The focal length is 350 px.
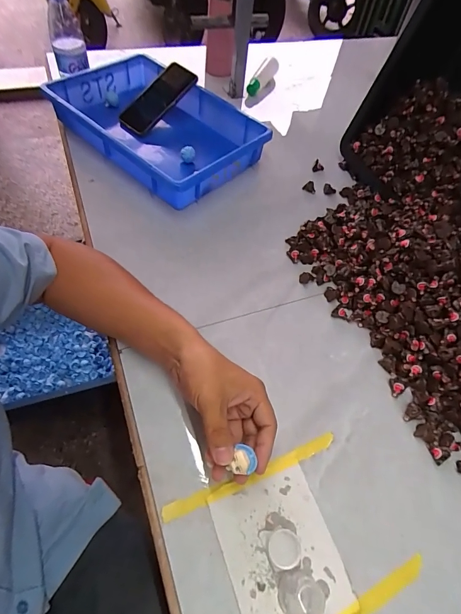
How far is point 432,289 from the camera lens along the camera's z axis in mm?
473

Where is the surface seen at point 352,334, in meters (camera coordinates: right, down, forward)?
(0.171, 0.038, 0.498)

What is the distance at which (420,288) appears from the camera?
0.479 meters

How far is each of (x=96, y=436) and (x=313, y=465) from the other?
0.852 meters

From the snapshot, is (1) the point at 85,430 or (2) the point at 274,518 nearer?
(2) the point at 274,518

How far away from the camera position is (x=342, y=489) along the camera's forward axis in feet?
1.274

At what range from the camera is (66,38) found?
67.5 centimetres

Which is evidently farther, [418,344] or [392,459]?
[418,344]

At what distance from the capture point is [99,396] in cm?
108.2

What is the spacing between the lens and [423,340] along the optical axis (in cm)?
46.1

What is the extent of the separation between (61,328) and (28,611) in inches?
31.64

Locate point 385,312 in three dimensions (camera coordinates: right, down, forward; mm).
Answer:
(213, 7, 487)

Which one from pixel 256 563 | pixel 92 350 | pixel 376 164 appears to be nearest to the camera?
pixel 256 563

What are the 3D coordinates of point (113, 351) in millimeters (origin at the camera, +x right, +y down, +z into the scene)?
(-149, 56, 451)

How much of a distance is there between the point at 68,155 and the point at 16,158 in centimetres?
125.4

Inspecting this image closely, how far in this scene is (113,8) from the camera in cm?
216.1

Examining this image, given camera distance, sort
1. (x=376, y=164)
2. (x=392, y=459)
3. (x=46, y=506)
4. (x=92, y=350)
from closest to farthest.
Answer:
(x=392, y=459) < (x=46, y=506) < (x=376, y=164) < (x=92, y=350)

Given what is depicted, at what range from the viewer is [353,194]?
25.05 inches

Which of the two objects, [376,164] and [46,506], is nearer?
[46,506]

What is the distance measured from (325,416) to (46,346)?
0.886 m

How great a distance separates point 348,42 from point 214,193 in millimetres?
798

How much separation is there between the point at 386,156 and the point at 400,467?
1.645ft

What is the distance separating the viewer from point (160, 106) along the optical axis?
71.8 centimetres
